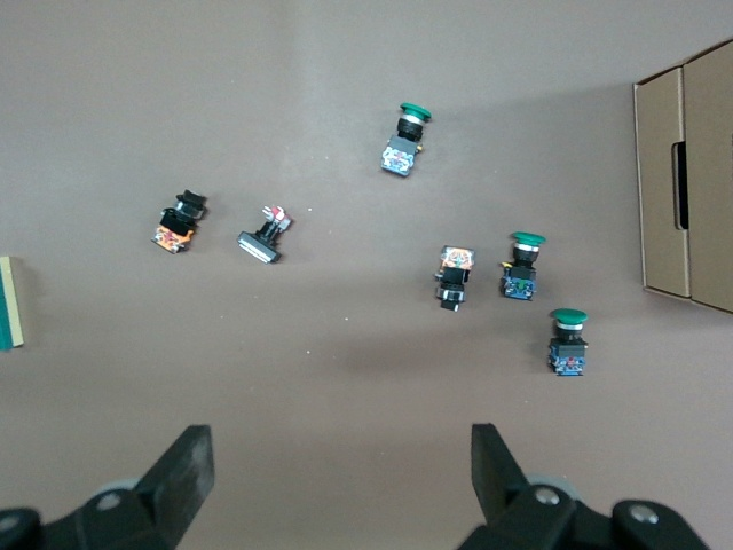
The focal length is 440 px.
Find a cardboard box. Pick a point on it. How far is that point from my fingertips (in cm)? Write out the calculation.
Where the fingertips would meet: at (340, 438), depth ~ 16.4 cm
Cardboard box: at (683, 103), depth ~ 43.2 cm
Forward = object depth - fingertip depth = 43.2 - 16.4 = 26.8 cm
Right of the fingertips ~ 32.0 cm
Down from the fingertips ~ -23.0 cm
Straight-line distance = sqrt(forward**2 + right**2 + down**2) = sqrt(26.8**2 + 32.0**2 + (-23.0)**2) = 47.7 cm
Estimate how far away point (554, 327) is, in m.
0.56
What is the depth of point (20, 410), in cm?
61.4
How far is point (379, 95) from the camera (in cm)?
52.7
